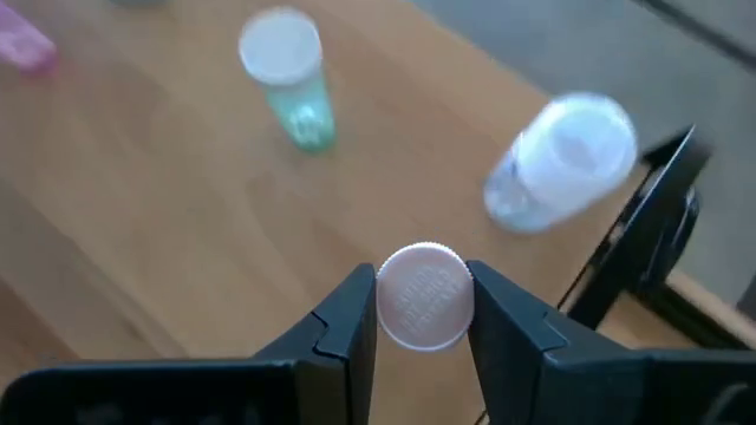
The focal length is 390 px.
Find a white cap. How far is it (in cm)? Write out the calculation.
Position in the image: (423, 295)
Opposite edges: (425, 242), (425, 351)
Apparent span = 351 − 242 = 109 px
Real span ≈ 2.7 cm
Distance from the camera = focal length × real span / apparent span = 390 × 2.7 / 109 = 9.7 cm
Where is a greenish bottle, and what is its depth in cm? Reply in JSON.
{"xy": [291, 77], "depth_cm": 12.2}
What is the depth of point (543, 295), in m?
0.16
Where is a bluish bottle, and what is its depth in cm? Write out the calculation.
Position in the image: (555, 159)
Opposite edges: (524, 129), (595, 201)
Apparent span = √((595 − 524)² + (201 − 129)²) = 101 px
Real span ≈ 3.2 cm
Distance from the camera = focal length × real span / apparent span = 390 × 3.2 / 101 = 12.4 cm
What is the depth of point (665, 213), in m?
0.14
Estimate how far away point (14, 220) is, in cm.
31.9
